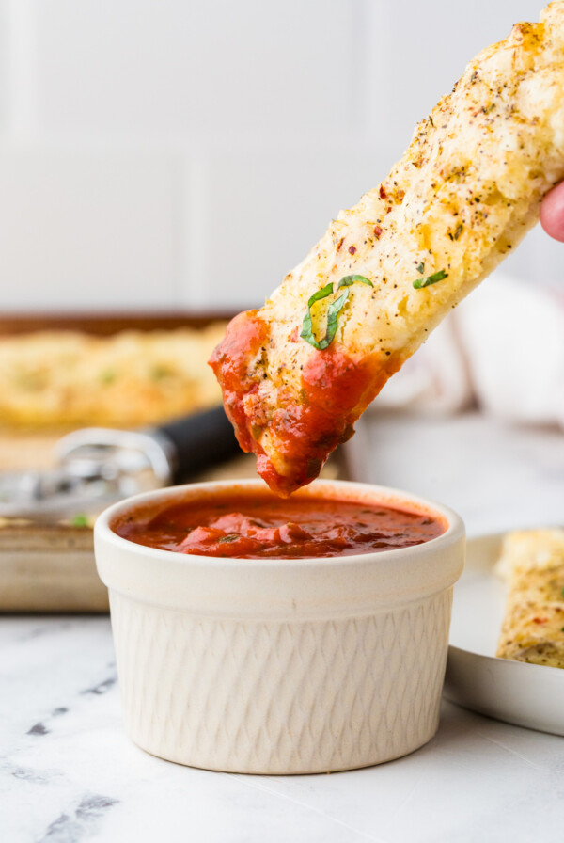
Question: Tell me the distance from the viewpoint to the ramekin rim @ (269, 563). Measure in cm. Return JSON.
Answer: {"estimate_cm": 38.3}

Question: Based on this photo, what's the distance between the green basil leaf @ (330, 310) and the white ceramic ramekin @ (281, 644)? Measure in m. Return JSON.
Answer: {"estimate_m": 0.082}

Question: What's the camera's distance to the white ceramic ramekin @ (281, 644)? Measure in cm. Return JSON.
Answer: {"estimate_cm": 39.1}

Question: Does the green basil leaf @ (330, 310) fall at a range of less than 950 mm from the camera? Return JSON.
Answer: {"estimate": true}

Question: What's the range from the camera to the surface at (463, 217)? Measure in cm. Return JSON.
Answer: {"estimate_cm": 37.3}

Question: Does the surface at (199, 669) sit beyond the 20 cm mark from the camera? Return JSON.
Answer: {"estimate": true}

